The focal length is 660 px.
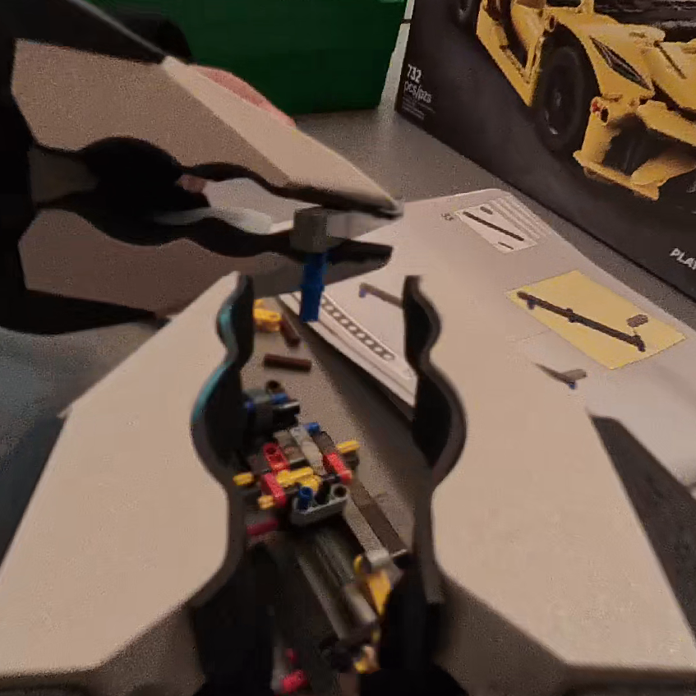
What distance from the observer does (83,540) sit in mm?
75

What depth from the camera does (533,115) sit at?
47.3 centimetres

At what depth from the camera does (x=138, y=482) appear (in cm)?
8.3

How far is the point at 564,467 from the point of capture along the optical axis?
8.6 centimetres

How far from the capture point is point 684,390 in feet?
1.10

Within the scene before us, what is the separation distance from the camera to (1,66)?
165 millimetres

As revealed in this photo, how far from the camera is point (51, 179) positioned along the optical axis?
0.631 feet

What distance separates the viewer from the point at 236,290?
4.89 inches

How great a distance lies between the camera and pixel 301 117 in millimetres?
566
